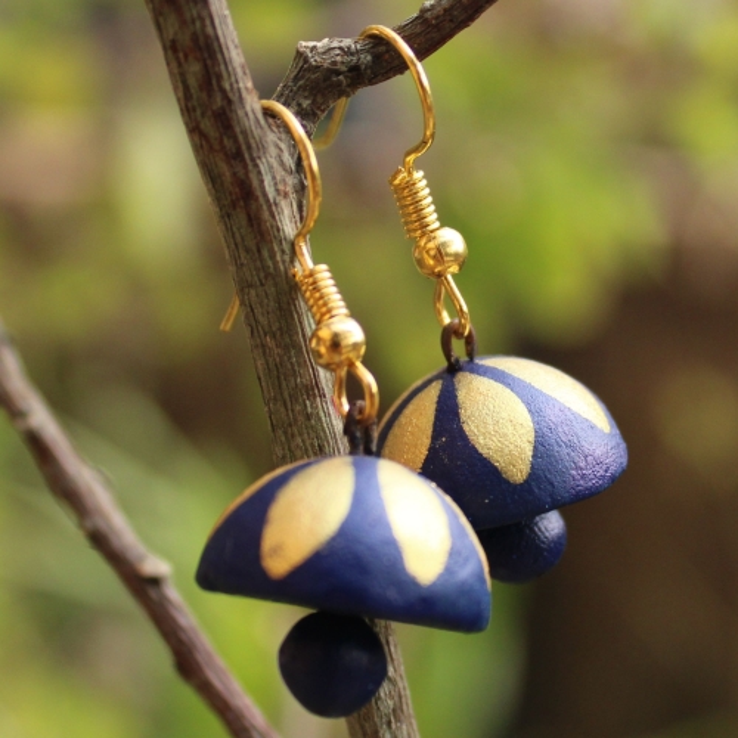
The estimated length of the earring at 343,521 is three centimetres.
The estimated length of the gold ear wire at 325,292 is two centimetres.
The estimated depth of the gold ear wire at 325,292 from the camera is nine centimetres.
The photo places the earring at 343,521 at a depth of eight centimetres.
